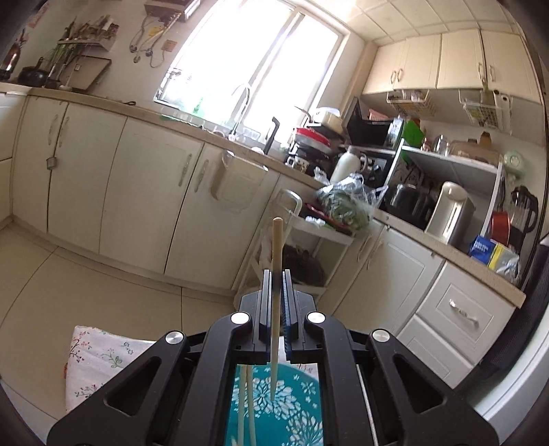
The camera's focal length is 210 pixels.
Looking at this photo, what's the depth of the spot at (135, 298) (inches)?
I'd estimate 30 in.
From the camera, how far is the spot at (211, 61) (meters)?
The spot at (211, 61) sits about 1.11 m away.
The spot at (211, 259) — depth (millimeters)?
986 mm, roughly.
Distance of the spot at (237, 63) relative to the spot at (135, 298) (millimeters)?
The distance is about 1579 mm.
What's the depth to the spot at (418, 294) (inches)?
The depth is 23 in.
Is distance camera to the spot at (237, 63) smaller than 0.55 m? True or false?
False.
